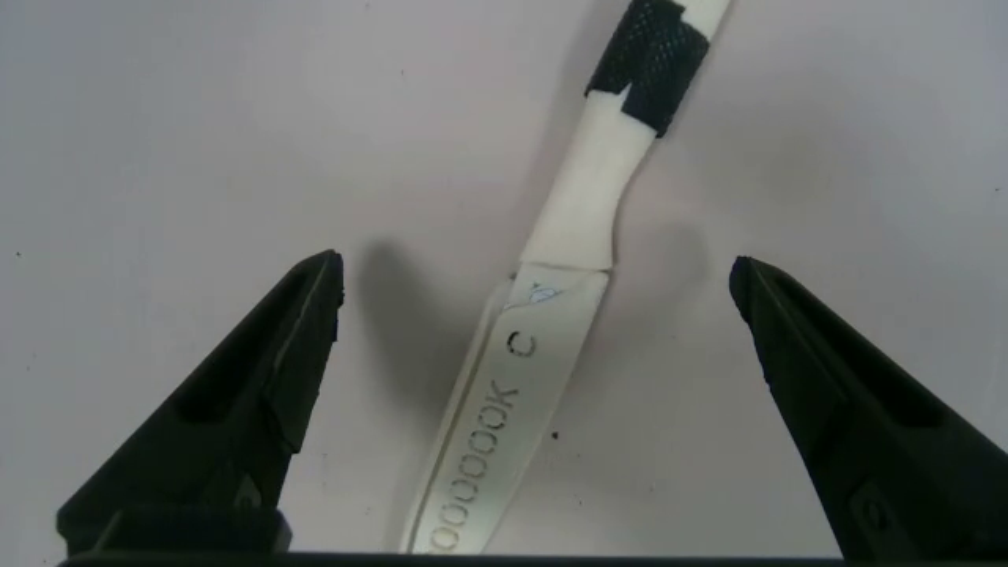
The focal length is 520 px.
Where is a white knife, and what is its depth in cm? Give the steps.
Location: (541, 309)
Edge pixels: (522, 257), (604, 292)
Span in the image = √((604 - 522)² + (292 - 257)²) = 89 px
Actual span ≈ 2.4 cm
Distance from the camera = focal length × actual span / span in the image = 520 × 2.4 / 89 = 14.0 cm
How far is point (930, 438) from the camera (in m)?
0.074
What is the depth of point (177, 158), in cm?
14.3
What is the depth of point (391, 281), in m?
0.144
